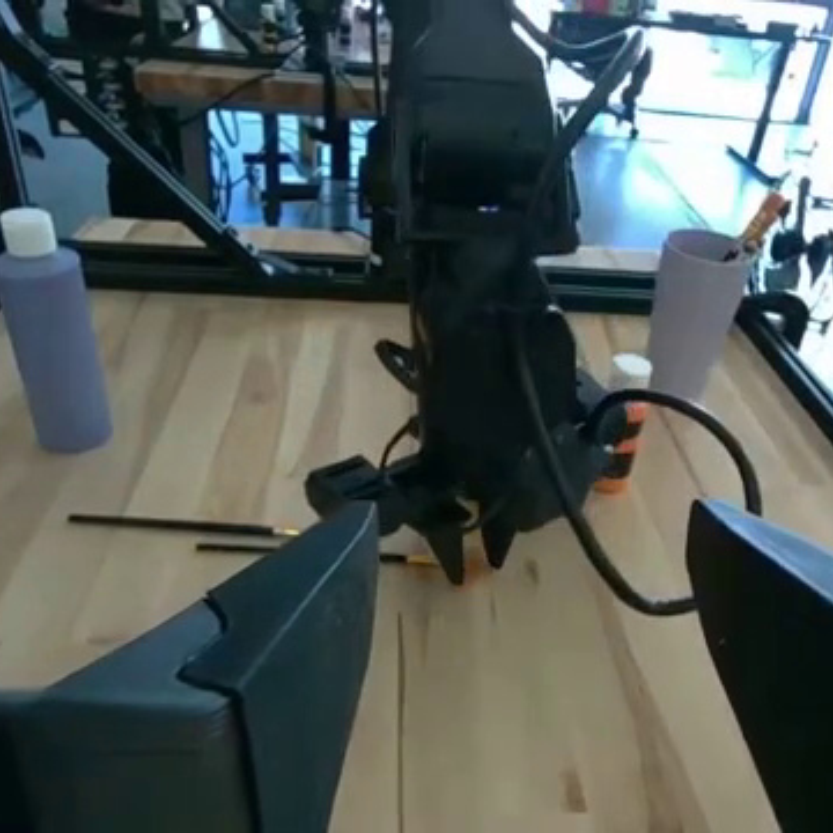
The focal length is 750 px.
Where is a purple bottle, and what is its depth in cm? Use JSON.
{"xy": [38, 269], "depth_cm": 45.4}
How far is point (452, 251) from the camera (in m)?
0.316
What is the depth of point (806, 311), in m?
0.777
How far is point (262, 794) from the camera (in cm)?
6.2
